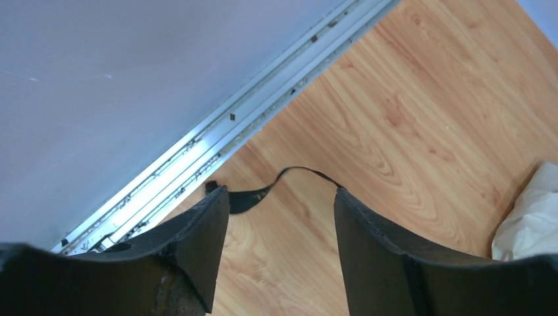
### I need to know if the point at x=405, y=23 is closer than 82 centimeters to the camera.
Yes

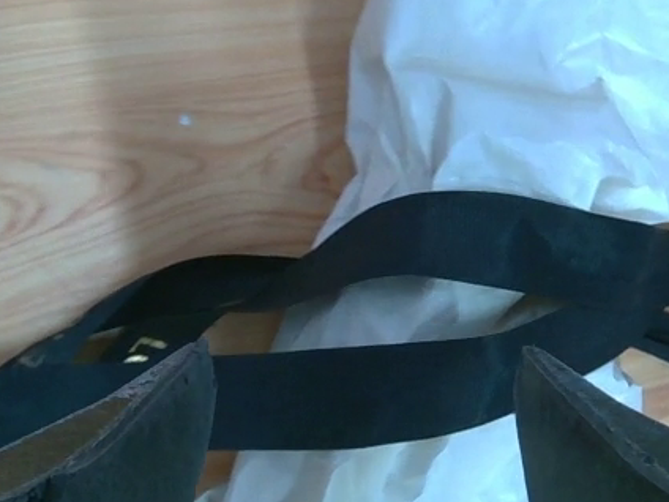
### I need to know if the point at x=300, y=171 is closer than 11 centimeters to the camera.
No

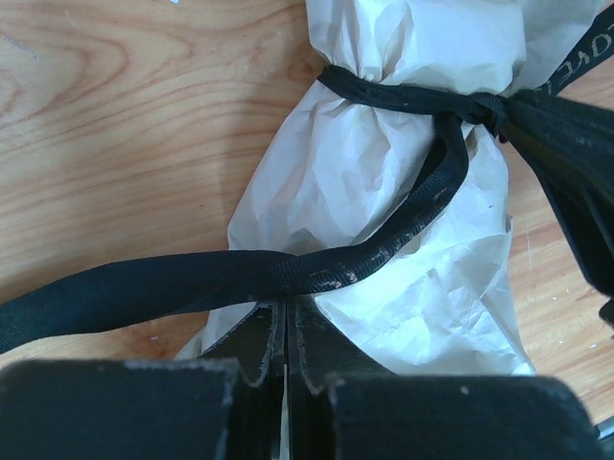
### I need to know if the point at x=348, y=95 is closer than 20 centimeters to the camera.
Yes

